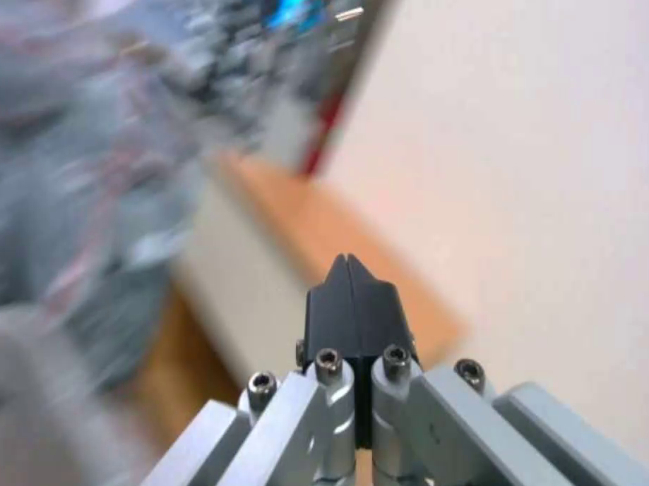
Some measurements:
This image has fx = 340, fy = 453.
(1) Report the point-to-point distance between the point at (97, 204) and the point at (628, 271). [centimeters]
Solution: About 93.9 cm apart.
(2) How much distance separates the camera from the point at (612, 327), in centimeters?
Solution: 56.6 cm, roughly.
(3) Please compute the straight-line distance between the point at (580, 331) and the point at (454, 46). [centimeters]
Solution: They're about 46.7 cm apart.
(4) What's the spatial distance between the point at (612, 327) and the point at (437, 270), in centimeters?
Solution: roughly 29.3 cm
